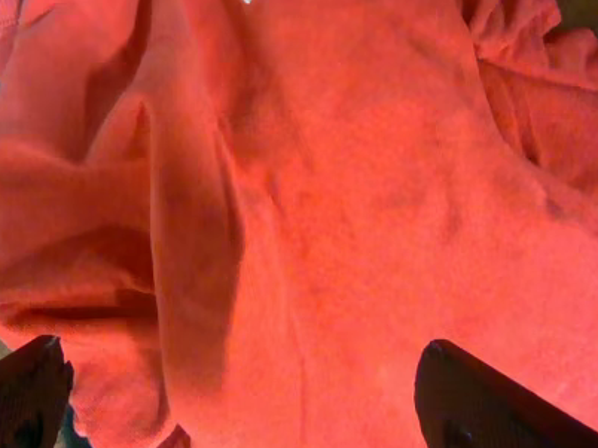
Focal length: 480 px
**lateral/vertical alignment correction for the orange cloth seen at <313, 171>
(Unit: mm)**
25 mm to the right, 4 mm up.

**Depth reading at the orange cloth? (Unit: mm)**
173 mm.

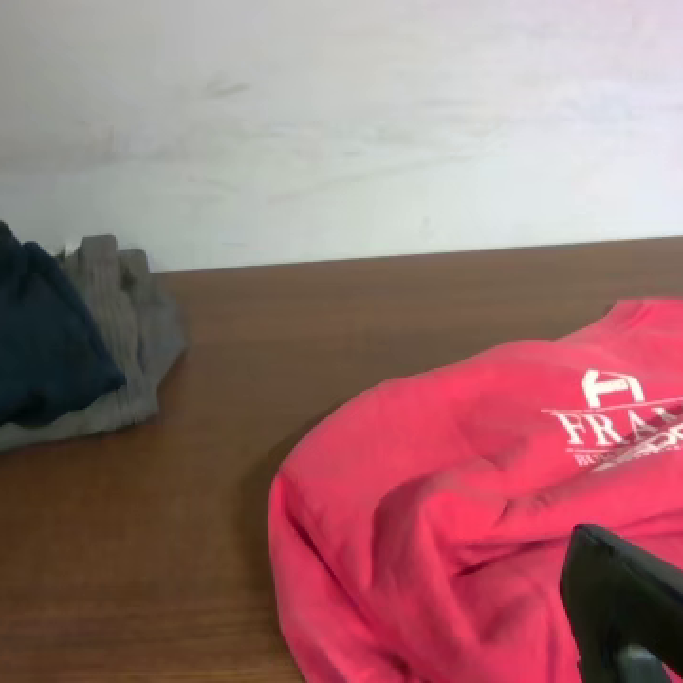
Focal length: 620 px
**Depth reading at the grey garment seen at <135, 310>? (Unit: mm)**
511 mm.

